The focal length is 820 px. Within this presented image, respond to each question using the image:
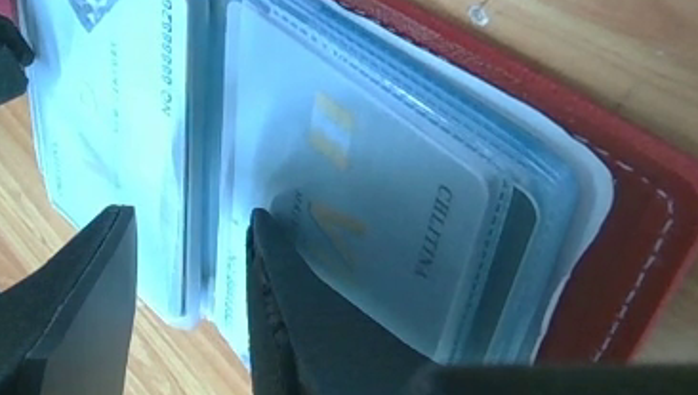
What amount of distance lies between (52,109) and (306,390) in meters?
0.136

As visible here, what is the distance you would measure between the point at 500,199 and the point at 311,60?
3.5cm

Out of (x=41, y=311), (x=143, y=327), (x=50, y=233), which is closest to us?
(x=41, y=311)

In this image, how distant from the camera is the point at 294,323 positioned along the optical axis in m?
0.091

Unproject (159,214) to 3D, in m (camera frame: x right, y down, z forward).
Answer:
(-0.040, 0.004, 0.169)

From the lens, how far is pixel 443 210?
0.116 meters

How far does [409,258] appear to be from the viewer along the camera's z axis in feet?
0.411

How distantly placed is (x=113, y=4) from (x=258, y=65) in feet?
0.118

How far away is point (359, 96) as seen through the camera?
0.118 metres

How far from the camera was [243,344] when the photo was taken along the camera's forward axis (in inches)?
7.02

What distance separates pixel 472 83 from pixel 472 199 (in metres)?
0.015

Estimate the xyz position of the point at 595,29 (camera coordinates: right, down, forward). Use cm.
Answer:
(2.8, -2.0, 10.0)

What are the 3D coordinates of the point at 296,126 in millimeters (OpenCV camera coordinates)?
(-9, -11, 132)

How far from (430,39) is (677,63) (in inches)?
1.28

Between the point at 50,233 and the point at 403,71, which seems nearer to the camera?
the point at 403,71

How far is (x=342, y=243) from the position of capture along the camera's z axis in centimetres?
13.6

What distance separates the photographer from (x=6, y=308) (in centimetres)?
9.1

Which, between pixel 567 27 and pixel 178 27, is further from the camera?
pixel 178 27

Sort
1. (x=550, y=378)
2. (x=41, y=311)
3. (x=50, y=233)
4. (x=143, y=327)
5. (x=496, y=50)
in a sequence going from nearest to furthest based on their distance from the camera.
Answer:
(x=550, y=378) < (x=41, y=311) < (x=496, y=50) < (x=143, y=327) < (x=50, y=233)

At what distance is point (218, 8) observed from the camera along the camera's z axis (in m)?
0.134

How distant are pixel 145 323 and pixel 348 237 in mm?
123

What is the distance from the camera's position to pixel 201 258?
0.173 m
